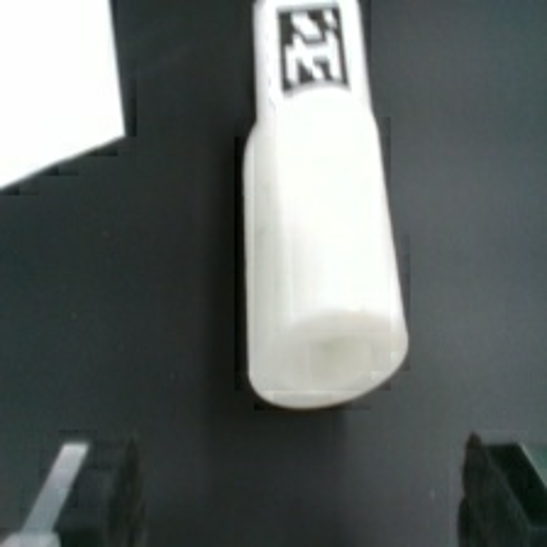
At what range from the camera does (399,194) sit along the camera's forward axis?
0.145 metres

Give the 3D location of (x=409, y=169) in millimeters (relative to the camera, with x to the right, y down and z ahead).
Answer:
(50, -21, 147)

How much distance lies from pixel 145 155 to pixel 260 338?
0.244 feet

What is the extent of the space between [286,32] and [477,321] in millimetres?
87

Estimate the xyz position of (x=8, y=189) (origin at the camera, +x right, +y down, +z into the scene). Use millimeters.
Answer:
(-97, -16, 139)

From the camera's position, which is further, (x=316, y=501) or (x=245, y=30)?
(x=245, y=30)

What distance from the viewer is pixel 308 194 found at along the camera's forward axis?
0.310 feet

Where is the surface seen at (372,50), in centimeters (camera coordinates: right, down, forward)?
(3.8, -5.0, 15.6)

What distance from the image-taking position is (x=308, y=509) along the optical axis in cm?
12.2

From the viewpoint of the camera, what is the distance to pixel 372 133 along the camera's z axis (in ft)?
0.345

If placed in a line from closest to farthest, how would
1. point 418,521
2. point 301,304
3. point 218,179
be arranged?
point 301,304 < point 418,521 < point 218,179

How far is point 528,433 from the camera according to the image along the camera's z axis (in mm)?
129

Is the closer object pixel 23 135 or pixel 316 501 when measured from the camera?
pixel 316 501

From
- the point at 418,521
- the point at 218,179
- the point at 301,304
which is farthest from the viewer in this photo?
the point at 218,179

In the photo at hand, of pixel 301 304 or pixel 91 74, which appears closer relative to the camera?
pixel 301 304

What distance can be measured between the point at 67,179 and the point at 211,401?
0.071 m

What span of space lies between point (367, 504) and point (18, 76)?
0.154 metres

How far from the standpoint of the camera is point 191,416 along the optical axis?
0.126 meters

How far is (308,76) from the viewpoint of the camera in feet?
0.348

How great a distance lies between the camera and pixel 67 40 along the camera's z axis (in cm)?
15.1

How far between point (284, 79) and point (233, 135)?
0.044m

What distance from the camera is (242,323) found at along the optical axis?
13.3 cm
